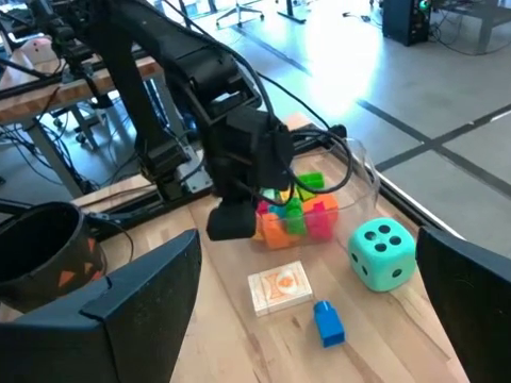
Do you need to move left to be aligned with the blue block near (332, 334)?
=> no
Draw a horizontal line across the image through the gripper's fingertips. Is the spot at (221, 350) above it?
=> No.
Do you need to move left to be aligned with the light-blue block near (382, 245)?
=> no
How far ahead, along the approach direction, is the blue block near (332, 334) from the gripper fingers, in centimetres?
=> Still 27.1 cm.
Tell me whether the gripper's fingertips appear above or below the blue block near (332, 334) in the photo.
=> The gripper's fingertips appear above the blue block near (332, 334) in the photo.
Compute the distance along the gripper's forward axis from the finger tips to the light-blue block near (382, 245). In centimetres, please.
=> Looks like 34.9 cm.
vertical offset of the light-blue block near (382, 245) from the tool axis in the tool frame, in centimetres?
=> Shift 20.0 cm down.
